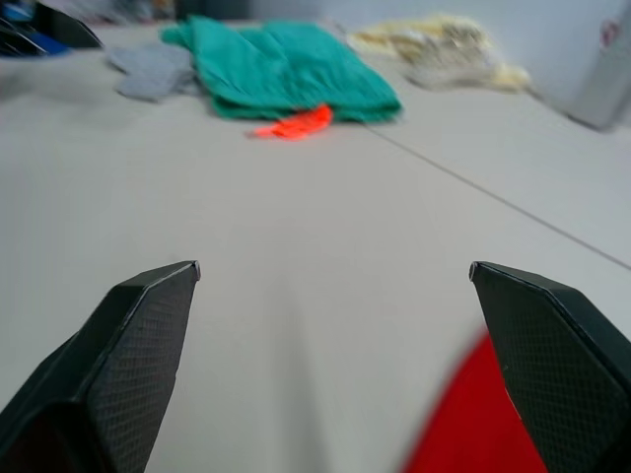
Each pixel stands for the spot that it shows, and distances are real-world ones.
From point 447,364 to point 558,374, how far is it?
14.6 cm

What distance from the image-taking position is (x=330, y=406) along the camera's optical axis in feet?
0.585

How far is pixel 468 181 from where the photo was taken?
38.4cm

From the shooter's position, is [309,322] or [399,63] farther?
[399,63]

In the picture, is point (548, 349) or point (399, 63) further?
point (399, 63)

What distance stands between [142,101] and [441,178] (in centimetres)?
36.0

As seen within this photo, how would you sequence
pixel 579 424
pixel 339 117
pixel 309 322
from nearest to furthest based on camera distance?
pixel 579 424 → pixel 309 322 → pixel 339 117

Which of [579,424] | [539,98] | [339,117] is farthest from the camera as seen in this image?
[539,98]

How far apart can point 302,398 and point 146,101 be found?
1.397 ft

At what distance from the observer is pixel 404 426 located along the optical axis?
0.173 metres

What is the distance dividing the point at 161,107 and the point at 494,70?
54.8cm

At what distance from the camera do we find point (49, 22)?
1.101ft

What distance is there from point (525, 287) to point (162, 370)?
0.244 feet

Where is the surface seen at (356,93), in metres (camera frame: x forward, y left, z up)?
(0.469, -0.048, 0.168)

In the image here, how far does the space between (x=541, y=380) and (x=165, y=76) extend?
53.6 cm

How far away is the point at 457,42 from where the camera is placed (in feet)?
2.125

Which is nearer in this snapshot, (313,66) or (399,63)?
(313,66)

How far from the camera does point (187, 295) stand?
0.312 ft

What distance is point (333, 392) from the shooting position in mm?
184

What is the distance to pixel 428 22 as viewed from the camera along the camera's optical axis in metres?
0.746

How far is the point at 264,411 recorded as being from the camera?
0.171 meters

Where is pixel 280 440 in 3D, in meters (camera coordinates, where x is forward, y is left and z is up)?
(0.162, 0.015, -0.088)

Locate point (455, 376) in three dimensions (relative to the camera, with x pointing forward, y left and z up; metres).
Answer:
(0.196, -0.070, -0.074)
